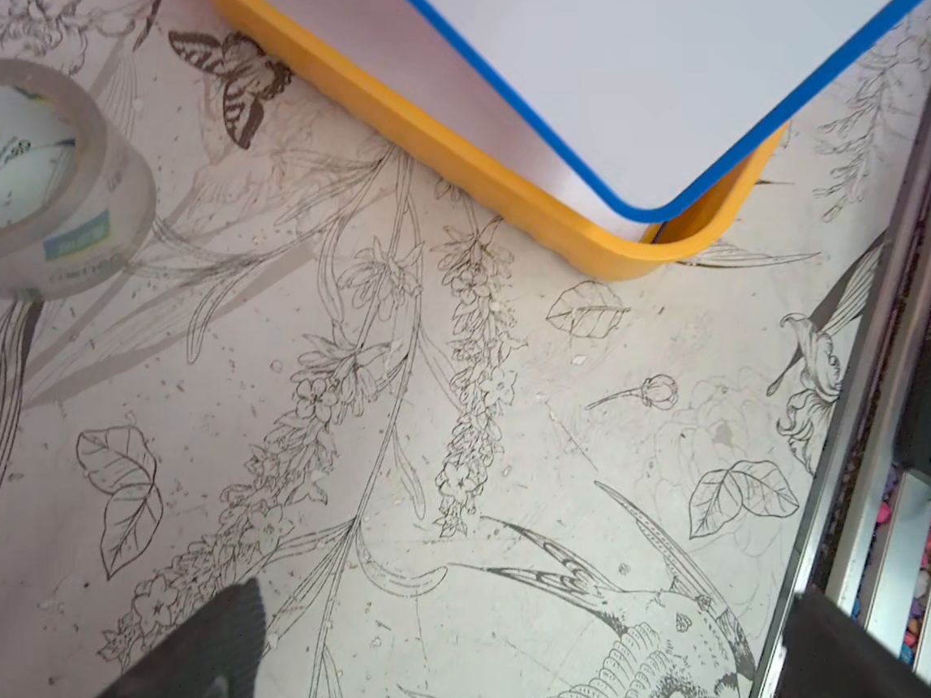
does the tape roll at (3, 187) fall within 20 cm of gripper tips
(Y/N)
N
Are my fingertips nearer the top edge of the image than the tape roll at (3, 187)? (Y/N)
N
